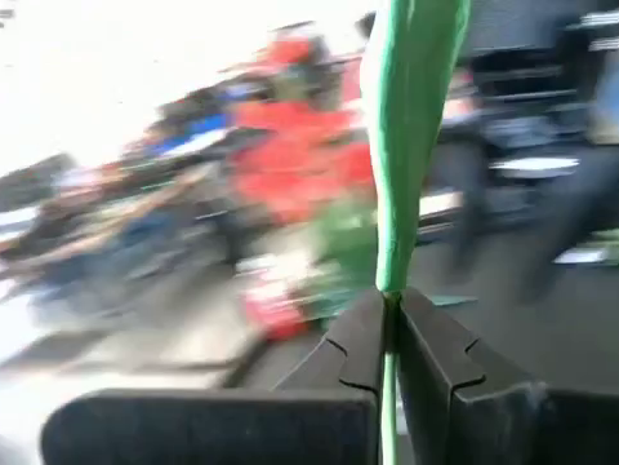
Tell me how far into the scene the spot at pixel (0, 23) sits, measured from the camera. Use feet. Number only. 10.0
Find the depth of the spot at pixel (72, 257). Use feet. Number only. 11.4
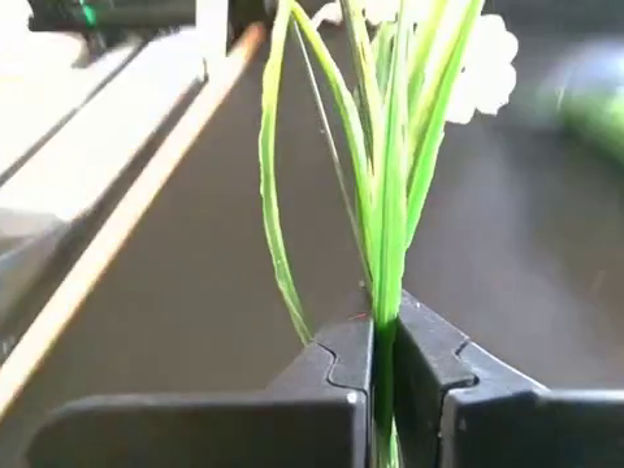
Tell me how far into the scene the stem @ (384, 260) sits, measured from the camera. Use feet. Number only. 0.3
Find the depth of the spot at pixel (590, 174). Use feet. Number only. 0.8
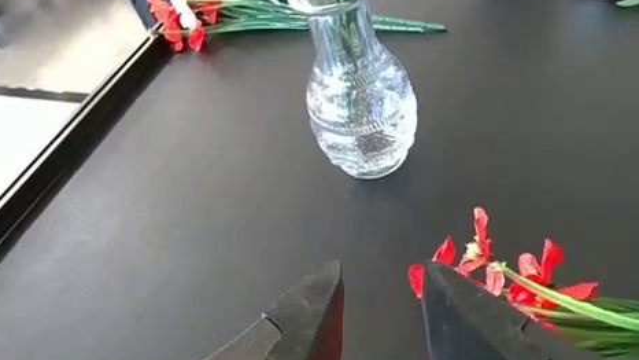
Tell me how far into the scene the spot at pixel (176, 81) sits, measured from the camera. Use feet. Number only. 1.6
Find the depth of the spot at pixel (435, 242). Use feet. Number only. 0.9
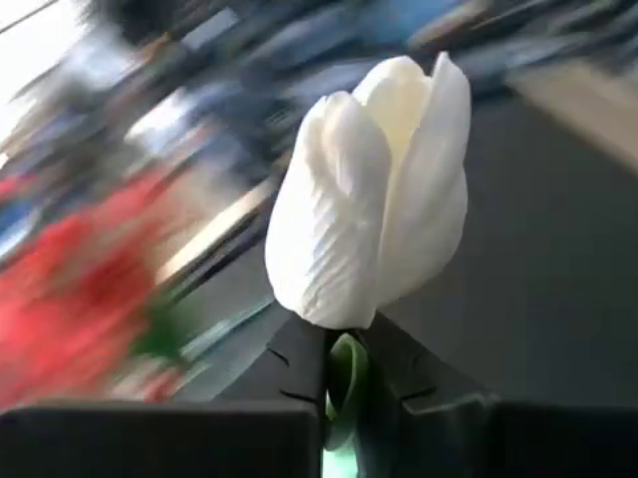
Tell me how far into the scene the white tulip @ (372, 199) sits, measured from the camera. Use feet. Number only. 0.3
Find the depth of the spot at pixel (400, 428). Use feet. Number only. 0.2
